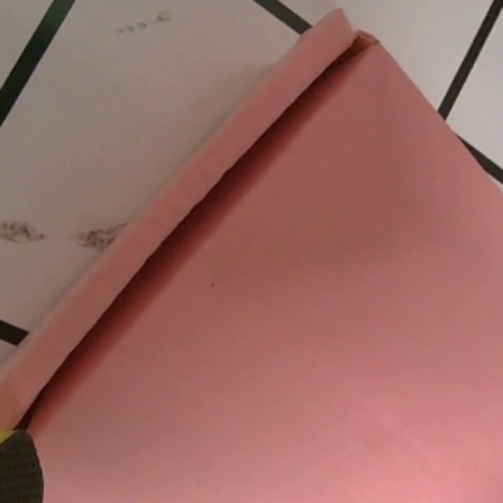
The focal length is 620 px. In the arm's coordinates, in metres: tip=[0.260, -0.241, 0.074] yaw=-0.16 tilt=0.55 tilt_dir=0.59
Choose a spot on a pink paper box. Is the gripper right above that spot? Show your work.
Pink paper box: at (312, 381)
Spot straight below the gripper: (239, 408)
Error right in the picture ≈ 0.015 m
Error up in the picture ≈ 0.003 m
Picture right, in the arm's axes = (cos(yaw), sin(yaw)) = (cos(-0.16), sin(-0.16)) = (0.987, -0.159)
Picture up, in the arm's axes = (-sin(yaw), cos(yaw)) = (0.159, 0.987)
Move = error right · picture right + error up · picture up = 0.015 · (0.987, -0.159) + 0.003 · (0.159, 0.987) = (0.015, 0.001) m
New position = tip + move = (0.260, -0.241) + (0.015, 0.001) = (0.275, -0.240) m
Length of the move = √(0.015² + 0.001²) = 0.015 m
Lined up (within 0.02 m)? 0.015 < 0.02, so yes
